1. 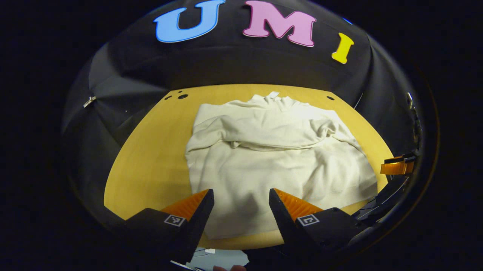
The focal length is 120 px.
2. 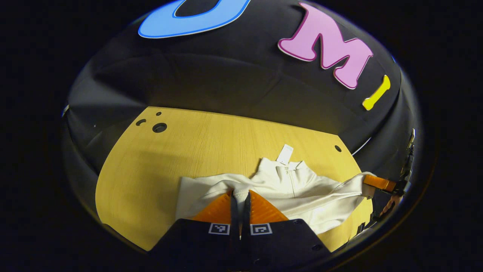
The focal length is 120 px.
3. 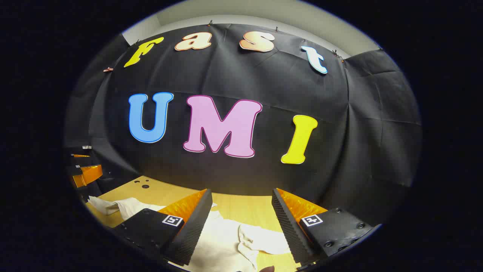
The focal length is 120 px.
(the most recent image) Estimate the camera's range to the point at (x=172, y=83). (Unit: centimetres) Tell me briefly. Roughly 49.8 centimeters.
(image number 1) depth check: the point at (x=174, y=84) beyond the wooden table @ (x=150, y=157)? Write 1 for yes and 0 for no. 1
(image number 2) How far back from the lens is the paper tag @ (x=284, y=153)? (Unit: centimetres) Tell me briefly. 38.9 centimeters from the camera.
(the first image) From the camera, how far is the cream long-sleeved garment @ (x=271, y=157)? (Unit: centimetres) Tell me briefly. About 24.4 centimeters from the camera.
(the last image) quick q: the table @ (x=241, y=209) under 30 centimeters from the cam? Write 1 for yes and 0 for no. 0
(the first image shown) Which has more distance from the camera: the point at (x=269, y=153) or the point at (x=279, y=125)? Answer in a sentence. I think the point at (x=279, y=125).
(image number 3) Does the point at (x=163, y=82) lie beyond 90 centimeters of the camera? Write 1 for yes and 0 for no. 0
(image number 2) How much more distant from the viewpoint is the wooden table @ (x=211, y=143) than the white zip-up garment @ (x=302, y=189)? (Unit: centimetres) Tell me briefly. 7.6 centimeters behind.
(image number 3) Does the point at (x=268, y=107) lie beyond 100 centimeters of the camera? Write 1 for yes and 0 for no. 0
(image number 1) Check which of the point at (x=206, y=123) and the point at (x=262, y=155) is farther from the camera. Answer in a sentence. My answer is the point at (x=206, y=123).
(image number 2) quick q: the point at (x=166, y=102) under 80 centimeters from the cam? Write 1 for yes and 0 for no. 1
